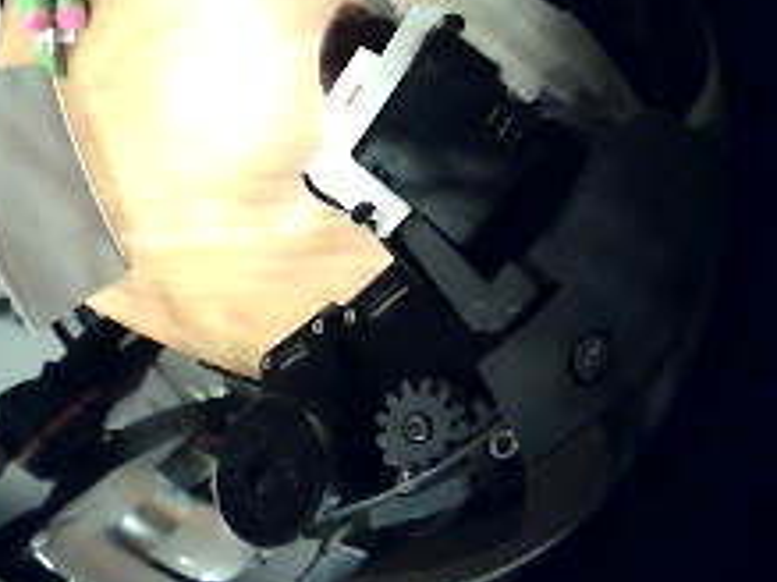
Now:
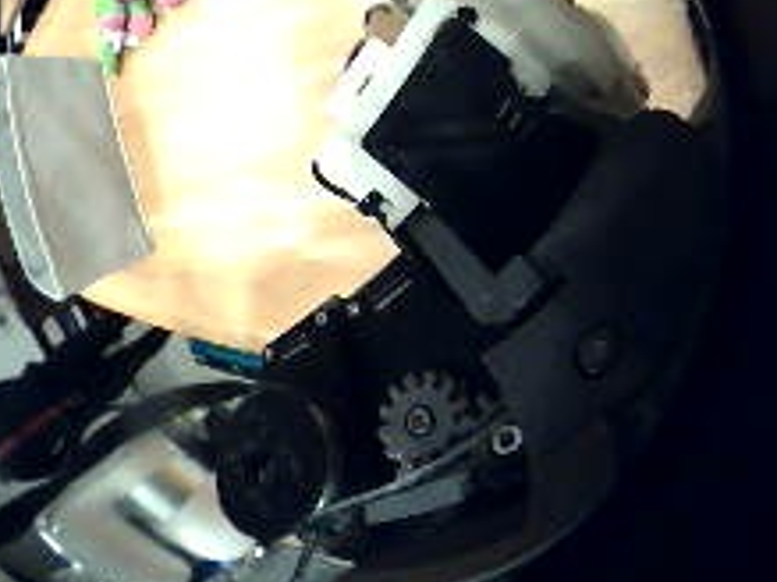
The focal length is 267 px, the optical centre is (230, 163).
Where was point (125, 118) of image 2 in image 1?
[79, 129]
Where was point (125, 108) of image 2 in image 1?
[77, 117]
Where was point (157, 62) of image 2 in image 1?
[99, 59]
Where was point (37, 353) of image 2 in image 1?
[58, 347]
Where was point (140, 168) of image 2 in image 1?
[102, 183]
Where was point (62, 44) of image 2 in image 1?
[17, 46]
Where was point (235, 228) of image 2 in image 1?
[206, 255]
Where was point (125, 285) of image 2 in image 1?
[111, 300]
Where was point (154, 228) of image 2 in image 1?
[127, 247]
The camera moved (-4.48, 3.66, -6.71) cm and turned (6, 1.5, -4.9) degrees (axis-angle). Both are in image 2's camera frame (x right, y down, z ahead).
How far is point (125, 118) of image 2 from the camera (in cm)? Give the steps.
Same point in image 1: (79, 129)
Lens distortion: too large to triangulate
Estimated depth ≈ 39.2 cm
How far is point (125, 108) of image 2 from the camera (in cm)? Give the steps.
Same point in image 1: (77, 117)
Lens distortion: too large to triangulate
Estimated depth ≈ 38.7 cm
